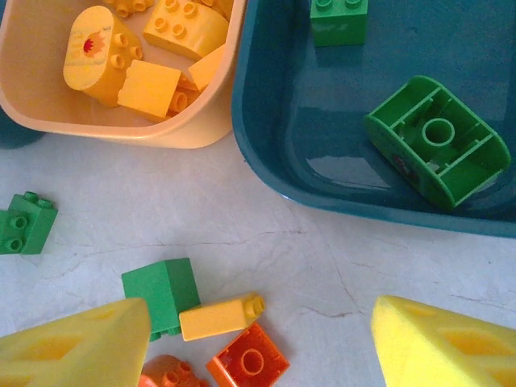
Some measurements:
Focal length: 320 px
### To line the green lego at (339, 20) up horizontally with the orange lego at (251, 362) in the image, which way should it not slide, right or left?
right

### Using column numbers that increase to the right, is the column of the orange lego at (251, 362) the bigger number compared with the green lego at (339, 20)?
no

